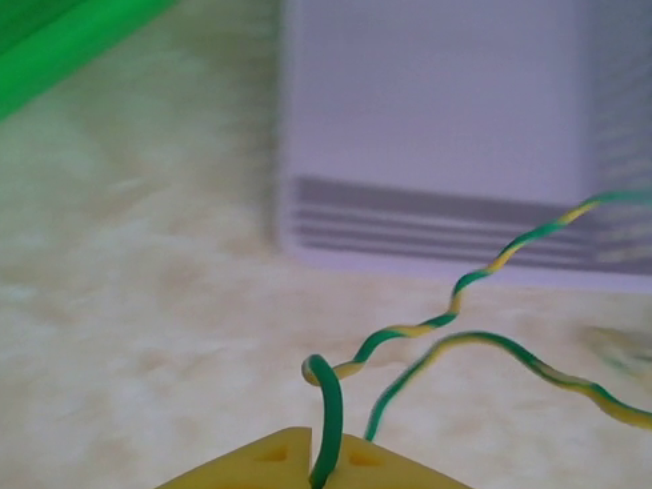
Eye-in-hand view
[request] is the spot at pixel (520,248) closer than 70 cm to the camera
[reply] Yes.
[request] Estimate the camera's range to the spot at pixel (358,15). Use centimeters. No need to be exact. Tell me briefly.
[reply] Looks like 37 cm.
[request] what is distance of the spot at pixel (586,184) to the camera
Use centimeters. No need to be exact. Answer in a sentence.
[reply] I'd estimate 40 cm.
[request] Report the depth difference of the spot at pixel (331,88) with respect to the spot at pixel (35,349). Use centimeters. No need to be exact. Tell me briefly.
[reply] About 7 cm further away.
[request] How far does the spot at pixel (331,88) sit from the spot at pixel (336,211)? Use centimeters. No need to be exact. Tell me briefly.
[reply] 8 cm
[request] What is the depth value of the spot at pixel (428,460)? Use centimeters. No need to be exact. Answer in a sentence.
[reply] I'd estimate 34 cm.
